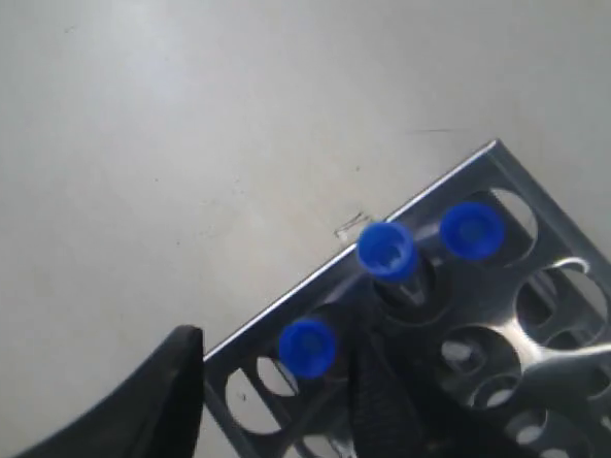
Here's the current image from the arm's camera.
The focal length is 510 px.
Lining the jaws up with the rack located at x=512, y=181 requires a translation of 2.4 in to the right and 1.5 in up.
For the fingertips to be even with the rack located at x=512, y=181, the arm must advance 0.9 in.
